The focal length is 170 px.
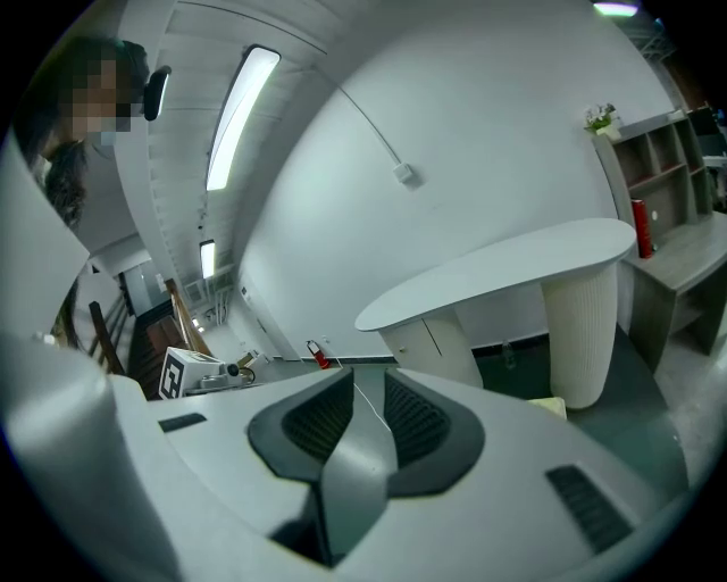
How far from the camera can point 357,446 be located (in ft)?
3.13

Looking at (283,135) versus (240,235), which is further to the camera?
(240,235)

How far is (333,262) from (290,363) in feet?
9.29

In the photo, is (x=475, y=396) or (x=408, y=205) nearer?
(x=475, y=396)

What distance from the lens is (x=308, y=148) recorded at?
3.903 feet

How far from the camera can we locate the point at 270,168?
4.941 ft

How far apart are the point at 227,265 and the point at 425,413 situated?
4212mm

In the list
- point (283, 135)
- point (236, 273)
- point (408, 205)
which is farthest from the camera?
point (236, 273)

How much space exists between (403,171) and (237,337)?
235.20 inches

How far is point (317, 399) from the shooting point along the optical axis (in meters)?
0.07

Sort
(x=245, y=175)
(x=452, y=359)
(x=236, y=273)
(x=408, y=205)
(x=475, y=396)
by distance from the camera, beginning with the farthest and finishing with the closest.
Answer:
(x=236, y=273), (x=245, y=175), (x=408, y=205), (x=452, y=359), (x=475, y=396)

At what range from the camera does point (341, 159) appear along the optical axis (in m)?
1.10

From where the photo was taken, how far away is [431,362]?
0.74m

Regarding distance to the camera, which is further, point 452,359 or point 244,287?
point 244,287

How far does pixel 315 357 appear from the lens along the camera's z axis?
2.30 metres

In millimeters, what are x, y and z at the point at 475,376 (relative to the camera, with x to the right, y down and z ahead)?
(624, 506, 816)

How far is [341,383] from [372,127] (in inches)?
53.74

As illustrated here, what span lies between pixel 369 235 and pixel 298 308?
1505 mm

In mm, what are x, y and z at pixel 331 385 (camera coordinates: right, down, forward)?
(-18, 51, 81)

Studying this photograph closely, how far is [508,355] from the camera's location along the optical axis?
852 millimetres

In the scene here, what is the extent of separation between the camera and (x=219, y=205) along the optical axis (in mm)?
1819

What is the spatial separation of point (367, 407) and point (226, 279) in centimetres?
418.9

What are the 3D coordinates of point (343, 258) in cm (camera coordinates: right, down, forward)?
(-19.2, -25.6, 147.1)
